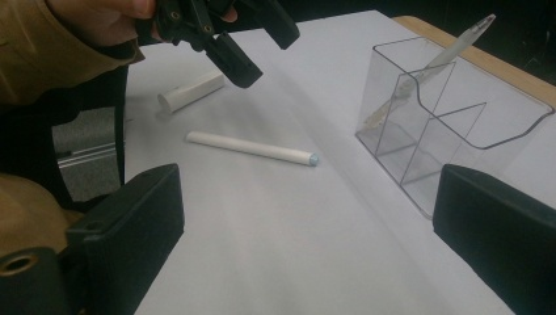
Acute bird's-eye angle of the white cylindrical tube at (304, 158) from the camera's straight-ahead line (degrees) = 74
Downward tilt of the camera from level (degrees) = 45
